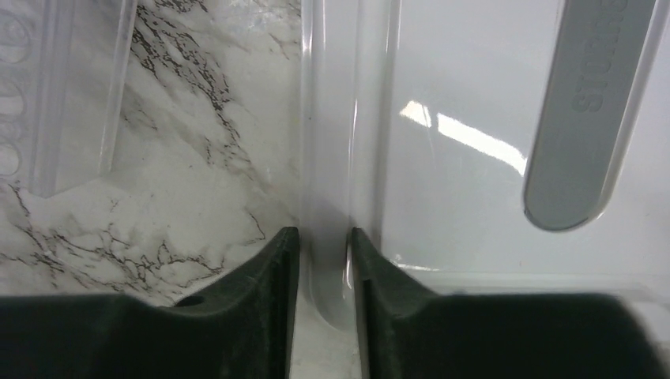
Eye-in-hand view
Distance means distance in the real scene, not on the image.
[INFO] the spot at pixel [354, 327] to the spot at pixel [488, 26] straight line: 149 millimetres
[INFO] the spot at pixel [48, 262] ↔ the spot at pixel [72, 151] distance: 59 millimetres
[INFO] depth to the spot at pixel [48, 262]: 161 millimetres
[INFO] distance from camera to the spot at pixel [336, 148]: 146 millimetres
